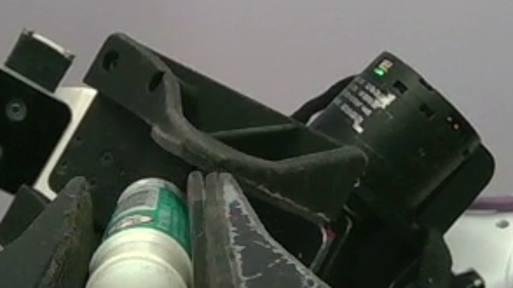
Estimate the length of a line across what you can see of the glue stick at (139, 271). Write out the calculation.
True span ≈ 1.6 cm
Edge pixels: (91, 270), (190, 274)
Apparent span = √((190 − 91)² + (274 − 270)²) = 99 px
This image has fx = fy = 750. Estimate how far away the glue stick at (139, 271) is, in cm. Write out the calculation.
Distance from the camera = focal length × true span / apparent span = 750 × 1.6 / 99 = 12.1 cm
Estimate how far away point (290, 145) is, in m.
0.230
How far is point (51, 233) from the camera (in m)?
0.113
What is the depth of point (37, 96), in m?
0.293
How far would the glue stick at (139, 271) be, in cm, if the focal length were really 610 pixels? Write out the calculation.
Distance from the camera = focal length × true span / apparent span = 610 × 1.6 / 99 = 9.9 cm
